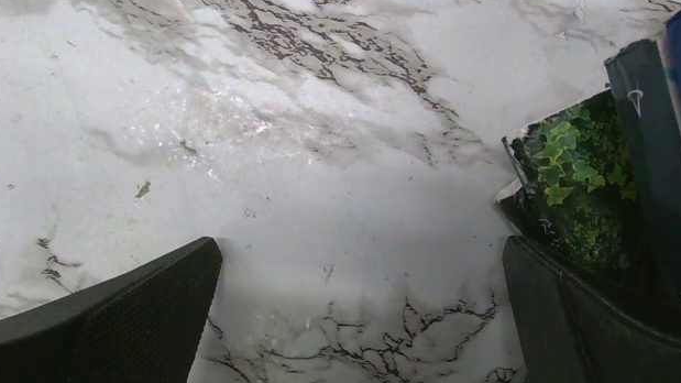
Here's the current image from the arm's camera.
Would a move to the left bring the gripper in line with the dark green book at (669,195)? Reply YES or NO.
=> NO.
